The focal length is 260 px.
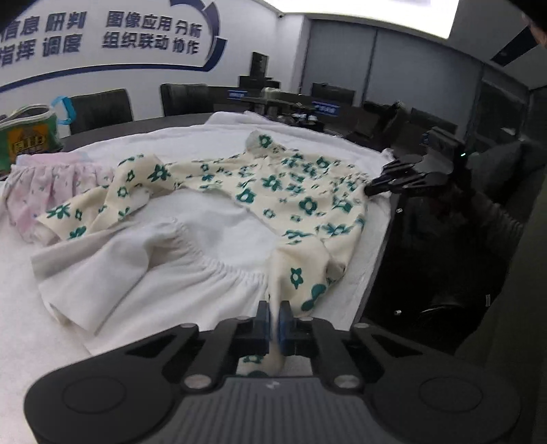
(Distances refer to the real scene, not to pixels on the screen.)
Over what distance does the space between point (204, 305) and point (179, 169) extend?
0.249 m

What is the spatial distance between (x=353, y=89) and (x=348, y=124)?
6.678ft

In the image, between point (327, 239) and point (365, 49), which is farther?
point (365, 49)

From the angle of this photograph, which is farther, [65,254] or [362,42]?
[362,42]

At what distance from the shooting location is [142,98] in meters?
2.175

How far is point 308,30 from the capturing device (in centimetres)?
318.7

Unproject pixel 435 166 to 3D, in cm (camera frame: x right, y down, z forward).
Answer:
(28.0, -14.1, 35.9)

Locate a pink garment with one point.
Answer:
(51, 180)

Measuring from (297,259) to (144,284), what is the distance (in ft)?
0.385

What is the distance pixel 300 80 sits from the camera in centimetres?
378.5

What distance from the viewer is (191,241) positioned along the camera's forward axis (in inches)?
8.41

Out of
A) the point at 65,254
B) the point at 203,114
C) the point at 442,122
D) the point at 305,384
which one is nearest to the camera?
the point at 305,384

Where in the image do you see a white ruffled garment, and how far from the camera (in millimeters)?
[144, 260], 178 millimeters

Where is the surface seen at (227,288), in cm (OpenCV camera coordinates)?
(-3.5, 3.0, 18.5)

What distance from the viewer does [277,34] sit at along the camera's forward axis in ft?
10.612

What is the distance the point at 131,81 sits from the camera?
1946 mm

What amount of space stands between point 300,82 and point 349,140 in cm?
378.1

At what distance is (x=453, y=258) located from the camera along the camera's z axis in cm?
43.4

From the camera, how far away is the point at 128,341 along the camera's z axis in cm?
13.3
